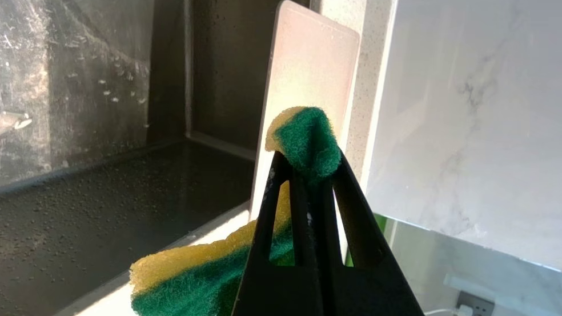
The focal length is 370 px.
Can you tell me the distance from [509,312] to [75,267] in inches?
43.20

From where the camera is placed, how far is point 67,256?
1.047 feet

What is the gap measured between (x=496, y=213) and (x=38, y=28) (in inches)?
26.69

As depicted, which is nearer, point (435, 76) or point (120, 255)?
point (120, 255)

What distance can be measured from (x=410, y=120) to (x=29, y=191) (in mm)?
549

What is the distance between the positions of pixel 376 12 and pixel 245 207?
377 mm

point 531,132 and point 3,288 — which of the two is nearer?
point 3,288

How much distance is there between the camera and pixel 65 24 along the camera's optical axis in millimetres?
431

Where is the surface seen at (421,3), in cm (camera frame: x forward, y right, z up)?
(57.2, 21.2, 23.3)

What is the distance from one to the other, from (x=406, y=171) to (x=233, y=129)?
1.015 ft

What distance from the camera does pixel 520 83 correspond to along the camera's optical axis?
21.15 inches

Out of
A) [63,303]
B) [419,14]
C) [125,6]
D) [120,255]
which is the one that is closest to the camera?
[63,303]

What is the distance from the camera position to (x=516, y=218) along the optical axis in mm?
583

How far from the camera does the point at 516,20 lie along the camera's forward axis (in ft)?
1.706

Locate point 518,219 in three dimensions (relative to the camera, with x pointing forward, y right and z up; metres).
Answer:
(0.583, 0.370, -0.096)

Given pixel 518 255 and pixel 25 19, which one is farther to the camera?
pixel 518 255

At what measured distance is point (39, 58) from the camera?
16.24 inches

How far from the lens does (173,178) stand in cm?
47.7

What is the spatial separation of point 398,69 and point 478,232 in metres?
0.301

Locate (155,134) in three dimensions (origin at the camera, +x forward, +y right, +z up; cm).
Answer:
(55.7, -18.8, 3.5)

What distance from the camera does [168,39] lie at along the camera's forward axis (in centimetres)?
55.2

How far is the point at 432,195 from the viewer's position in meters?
0.646

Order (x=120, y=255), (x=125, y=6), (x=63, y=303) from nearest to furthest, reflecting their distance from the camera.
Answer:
(x=63, y=303)
(x=120, y=255)
(x=125, y=6)
